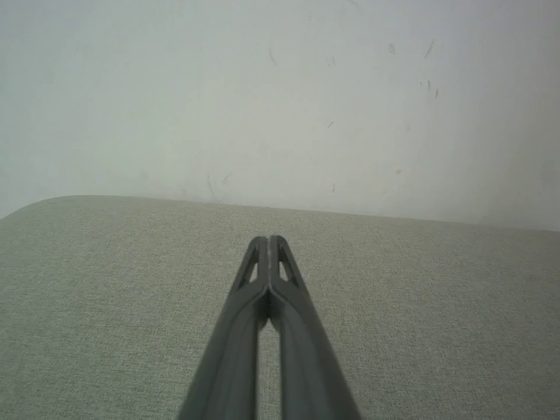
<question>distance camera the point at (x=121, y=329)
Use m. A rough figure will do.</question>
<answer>Its depth is about 0.24m.</answer>
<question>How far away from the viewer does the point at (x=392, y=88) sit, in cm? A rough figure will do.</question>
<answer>It's about 51cm away.</answer>
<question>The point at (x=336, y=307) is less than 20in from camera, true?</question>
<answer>yes</answer>
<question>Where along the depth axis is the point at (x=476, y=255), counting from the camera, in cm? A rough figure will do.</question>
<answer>The point at (x=476, y=255) sits about 38cm away.</answer>
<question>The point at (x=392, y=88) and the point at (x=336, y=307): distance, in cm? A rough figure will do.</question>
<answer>It comes to 42cm.</answer>
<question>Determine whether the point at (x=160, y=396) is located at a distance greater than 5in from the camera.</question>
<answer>yes</answer>
